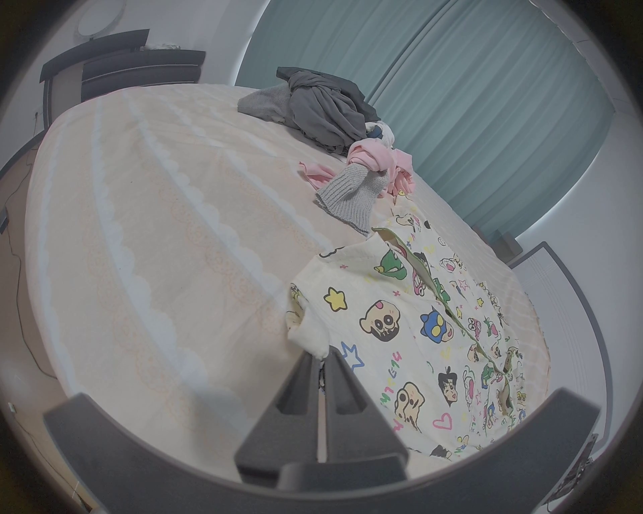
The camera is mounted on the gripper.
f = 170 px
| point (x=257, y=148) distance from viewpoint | 23.3 cm |
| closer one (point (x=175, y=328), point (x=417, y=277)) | point (x=175, y=328) |
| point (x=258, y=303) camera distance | 11.5 cm |
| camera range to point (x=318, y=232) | 18.9 cm |
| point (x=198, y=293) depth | 9.8 cm |
